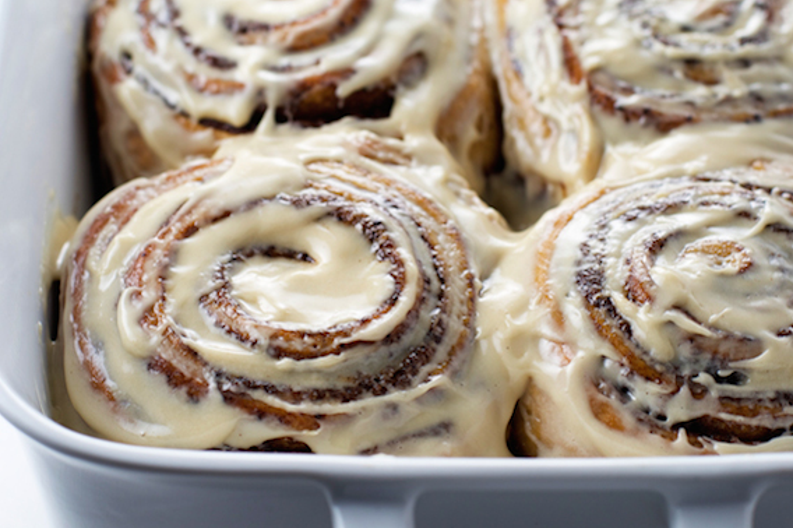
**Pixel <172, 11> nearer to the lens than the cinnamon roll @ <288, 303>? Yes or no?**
no

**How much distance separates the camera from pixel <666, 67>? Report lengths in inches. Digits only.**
18.4

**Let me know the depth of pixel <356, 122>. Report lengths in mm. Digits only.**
464

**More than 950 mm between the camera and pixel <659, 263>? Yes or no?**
no

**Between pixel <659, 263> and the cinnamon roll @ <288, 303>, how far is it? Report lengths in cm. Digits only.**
9.1

